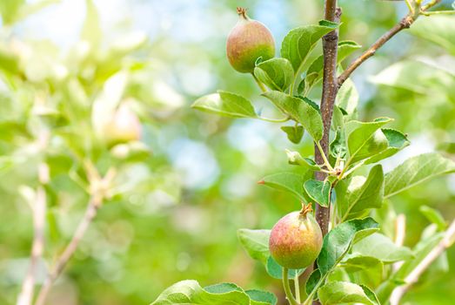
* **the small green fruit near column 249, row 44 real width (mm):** 30
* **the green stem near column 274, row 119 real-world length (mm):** 20
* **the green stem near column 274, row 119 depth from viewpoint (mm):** 620
